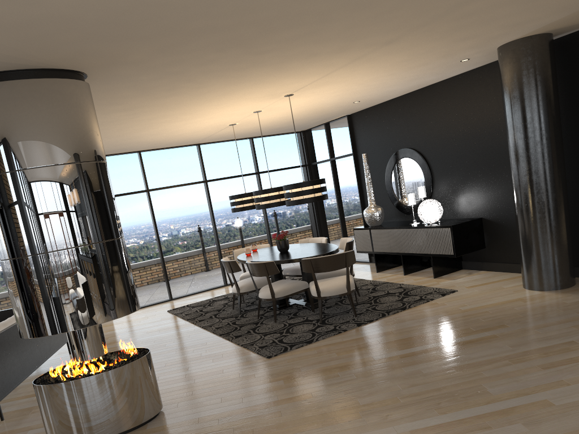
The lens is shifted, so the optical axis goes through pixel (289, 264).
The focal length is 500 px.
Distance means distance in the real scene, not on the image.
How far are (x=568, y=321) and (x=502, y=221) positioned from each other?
2.40 m

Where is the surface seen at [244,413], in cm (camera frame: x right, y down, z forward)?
(-35, 115, 385)

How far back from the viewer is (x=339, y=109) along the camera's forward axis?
8.08m

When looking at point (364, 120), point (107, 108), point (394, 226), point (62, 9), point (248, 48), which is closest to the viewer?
point (62, 9)

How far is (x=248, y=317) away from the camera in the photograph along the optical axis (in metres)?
6.78

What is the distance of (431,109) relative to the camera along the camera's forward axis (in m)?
7.31

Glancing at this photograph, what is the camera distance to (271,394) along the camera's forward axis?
413cm

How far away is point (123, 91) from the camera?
4.49 m

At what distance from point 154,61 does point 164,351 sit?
3413mm

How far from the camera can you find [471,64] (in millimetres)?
6188

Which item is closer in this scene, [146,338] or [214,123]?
[146,338]

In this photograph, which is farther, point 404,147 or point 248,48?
point 404,147

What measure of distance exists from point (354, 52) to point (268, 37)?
120 centimetres

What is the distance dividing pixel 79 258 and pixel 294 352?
2.34 m

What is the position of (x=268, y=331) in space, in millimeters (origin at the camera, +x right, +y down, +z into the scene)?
(-245, 797, 5919)

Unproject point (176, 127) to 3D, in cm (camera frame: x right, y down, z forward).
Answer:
(-159, -193, 703)

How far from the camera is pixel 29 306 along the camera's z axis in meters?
3.59

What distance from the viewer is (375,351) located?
15.3 feet

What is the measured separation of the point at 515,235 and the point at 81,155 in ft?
17.6

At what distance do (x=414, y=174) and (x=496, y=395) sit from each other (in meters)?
5.06

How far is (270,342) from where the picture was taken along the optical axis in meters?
5.47

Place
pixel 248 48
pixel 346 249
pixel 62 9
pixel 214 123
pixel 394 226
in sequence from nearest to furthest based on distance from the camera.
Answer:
pixel 62 9 < pixel 248 48 < pixel 346 249 < pixel 214 123 < pixel 394 226
